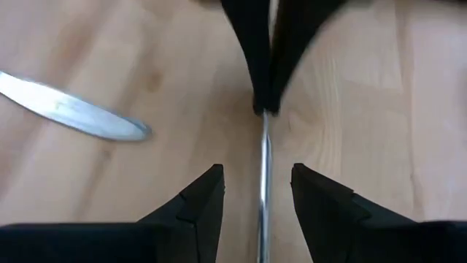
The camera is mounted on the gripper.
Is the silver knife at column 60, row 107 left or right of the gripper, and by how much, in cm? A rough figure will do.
Left: 12 centimeters

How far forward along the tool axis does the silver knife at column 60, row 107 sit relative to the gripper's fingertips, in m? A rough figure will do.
0.05 meters

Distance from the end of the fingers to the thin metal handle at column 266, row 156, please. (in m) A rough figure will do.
0.04 meters

